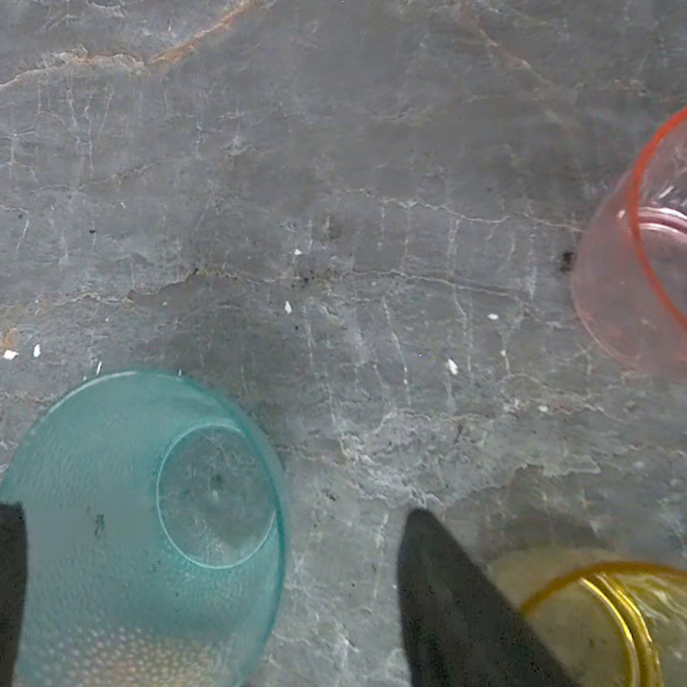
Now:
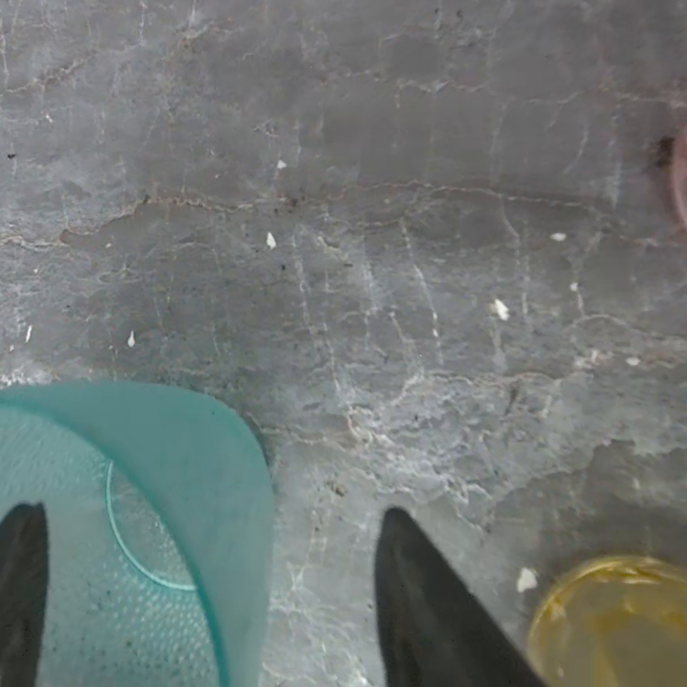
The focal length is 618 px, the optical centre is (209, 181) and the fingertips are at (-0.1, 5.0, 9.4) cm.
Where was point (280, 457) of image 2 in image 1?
[289, 469]
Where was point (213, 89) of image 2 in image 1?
[249, 193]
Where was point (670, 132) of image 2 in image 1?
[570, 248]
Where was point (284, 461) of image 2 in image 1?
[292, 473]
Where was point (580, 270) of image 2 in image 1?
[507, 341]
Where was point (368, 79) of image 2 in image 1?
[362, 195]
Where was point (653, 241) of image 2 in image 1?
[557, 324]
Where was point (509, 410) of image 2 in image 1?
[456, 440]
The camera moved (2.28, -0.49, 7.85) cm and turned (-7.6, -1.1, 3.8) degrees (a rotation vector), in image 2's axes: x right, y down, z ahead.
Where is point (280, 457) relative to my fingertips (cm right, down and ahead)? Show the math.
Match in image 1: (289, 469)
Lens distortion: small
With the camera's turn undone = (289, 469) rotated by (7.6, 1.1, -3.8) degrees = (312, 369)
Parallax in y = 369 - 457 = -88 px
Pixels from centre = 369 - 181 = 188 px
Depth = (focal length * move down - pixels from centre * move ahead) / parallax = (618 * (-0.49) - 188 * 7.85) / (-88) = (-302.82 - 1475.8) / (-88) = -1778.62 / (-88) = 20.2 cm
Right of the camera ≈ 2.3 cm
Down from the camera ≈ 8.4 cm
Offset = (right, down, depth) - fingertips = (2.3, 8.4, 20.2) - (-0.1, 5.0, 9.4) = (2.4, 3.4, 10.8) cm
Would closing now pinch that exact spot? no
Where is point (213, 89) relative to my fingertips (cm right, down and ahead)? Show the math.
Match in image 1: (249, 193)
Lens distortion: small
With the camera's turn undone = (249, 193) rotated by (7.6, 1.1, -3.8) degrees = (259, 108)
Parallax in x = 259 - 213 = 46 px
Pixels from centre = 259 - 209 = 50 px
Depth = (focal length * move right - pixels from centre * move ahead) / parallax = (618 * 2.28 - 50 * 7.85) / 46 = (1409.04 - 392.5) / 46 = 1016.54 / 46 = 22.1 cm
Right of the camera ≈ 0.1 cm
Down from the camera ≈ -3.1 cm
Offset = (right, down, depth) - fingertips = (0.1, -3.1, 22.1) - (-0.1, 5.0, 9.4) = (0.2, -8.1, 12.7) cm
Would closing now pinch that exact spot? no
